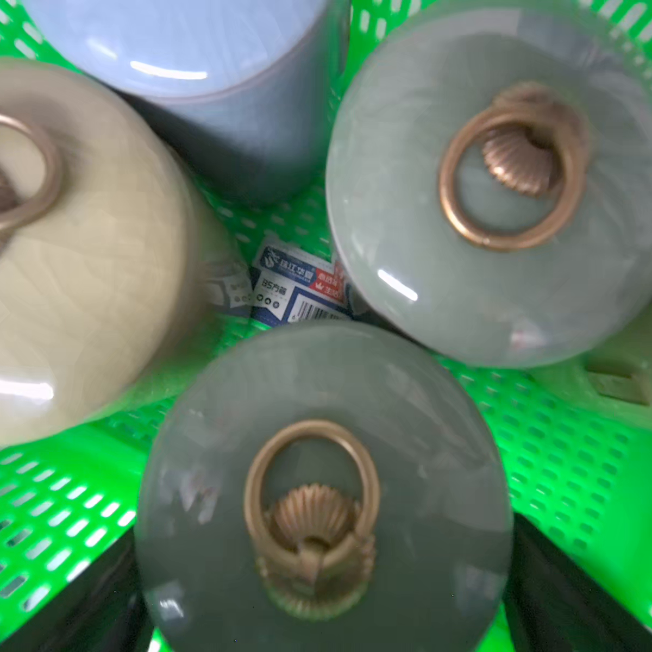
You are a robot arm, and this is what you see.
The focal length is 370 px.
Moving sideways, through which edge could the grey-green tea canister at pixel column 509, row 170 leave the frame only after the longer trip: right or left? left
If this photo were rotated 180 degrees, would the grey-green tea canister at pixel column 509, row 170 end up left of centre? yes
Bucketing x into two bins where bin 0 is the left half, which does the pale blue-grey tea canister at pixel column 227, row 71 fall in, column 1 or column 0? column 0
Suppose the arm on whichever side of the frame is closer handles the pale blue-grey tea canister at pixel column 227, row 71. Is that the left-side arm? yes
